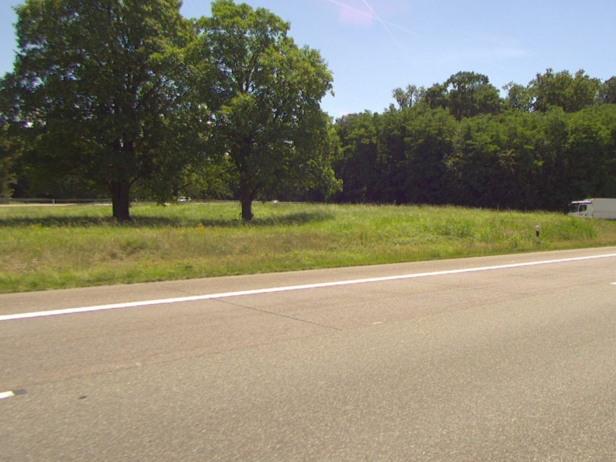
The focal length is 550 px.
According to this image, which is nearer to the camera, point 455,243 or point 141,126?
point 455,243

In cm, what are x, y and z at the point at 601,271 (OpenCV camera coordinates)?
(757, 101, 1397)

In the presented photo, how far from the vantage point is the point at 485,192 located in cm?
7722

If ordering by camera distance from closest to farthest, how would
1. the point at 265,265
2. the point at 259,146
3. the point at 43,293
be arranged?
the point at 43,293
the point at 265,265
the point at 259,146

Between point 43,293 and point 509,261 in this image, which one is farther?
point 509,261

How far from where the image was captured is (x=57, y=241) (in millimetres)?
15939

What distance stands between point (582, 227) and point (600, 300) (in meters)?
22.2

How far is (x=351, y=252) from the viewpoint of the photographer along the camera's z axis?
17.7 metres

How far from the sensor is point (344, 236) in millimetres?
22742

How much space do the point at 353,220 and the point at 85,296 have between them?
2096 cm

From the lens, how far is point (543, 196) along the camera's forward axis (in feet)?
251

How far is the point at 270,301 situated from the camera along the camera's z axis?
9.37 meters

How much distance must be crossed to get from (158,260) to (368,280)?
5166 mm

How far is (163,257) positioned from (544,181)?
70.8m

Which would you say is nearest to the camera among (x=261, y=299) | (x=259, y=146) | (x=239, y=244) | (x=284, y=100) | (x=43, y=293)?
(x=261, y=299)

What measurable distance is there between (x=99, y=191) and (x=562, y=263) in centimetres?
2980

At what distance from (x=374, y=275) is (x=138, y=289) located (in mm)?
5303

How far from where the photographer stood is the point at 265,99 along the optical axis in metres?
31.0

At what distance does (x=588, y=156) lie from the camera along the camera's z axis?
74735 millimetres

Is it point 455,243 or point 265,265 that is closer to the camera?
point 265,265

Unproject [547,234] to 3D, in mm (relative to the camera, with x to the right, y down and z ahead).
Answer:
(10715, 160, 24260)

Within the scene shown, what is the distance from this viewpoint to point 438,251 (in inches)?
757

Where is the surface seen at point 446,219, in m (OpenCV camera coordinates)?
(7.55, -0.60, 29.91)
